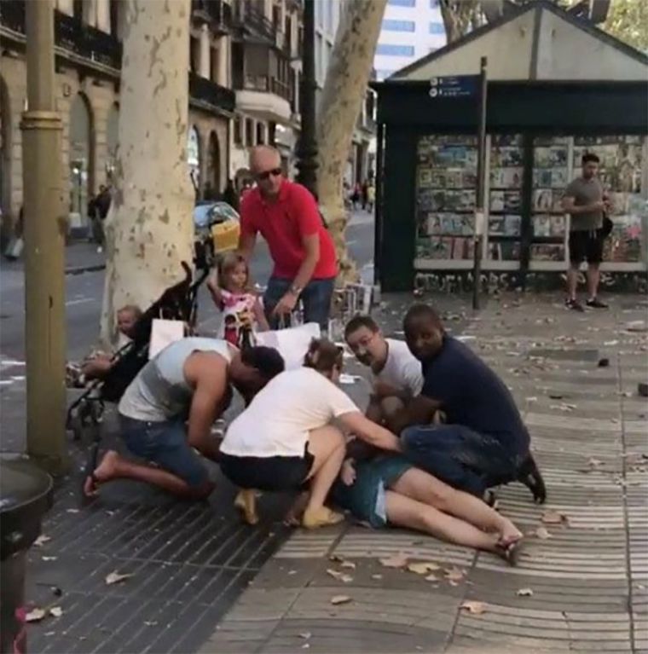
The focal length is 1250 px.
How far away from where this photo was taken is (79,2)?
127 ft

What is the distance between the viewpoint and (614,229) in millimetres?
17500

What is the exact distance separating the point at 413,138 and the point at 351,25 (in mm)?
1763

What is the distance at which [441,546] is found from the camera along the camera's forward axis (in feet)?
18.8

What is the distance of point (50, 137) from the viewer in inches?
268

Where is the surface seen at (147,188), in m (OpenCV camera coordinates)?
(-1.40, -1.10, 9.92)

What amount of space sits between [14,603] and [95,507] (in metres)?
3.55

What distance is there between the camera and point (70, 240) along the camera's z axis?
3450 cm

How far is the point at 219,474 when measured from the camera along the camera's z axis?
7219mm

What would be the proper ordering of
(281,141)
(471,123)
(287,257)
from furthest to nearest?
1. (281,141)
2. (471,123)
3. (287,257)

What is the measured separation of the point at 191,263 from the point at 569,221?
769 centimetres

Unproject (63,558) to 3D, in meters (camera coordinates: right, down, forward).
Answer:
(-1.17, 1.05, 5.66)

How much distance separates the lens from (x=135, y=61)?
9.70 m

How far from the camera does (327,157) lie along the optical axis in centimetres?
1794

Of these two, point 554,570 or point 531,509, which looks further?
point 531,509

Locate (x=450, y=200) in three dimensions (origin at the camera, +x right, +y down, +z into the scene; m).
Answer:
(1.77, -1.77, 17.58)

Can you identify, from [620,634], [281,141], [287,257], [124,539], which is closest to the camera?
[620,634]

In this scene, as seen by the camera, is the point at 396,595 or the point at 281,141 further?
the point at 281,141

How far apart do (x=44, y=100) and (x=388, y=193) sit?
10.9 m

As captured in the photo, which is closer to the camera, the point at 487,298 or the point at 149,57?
the point at 149,57

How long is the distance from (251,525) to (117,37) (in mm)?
36578

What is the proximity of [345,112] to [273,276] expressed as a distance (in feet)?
30.3

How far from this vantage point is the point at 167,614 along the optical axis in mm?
4969
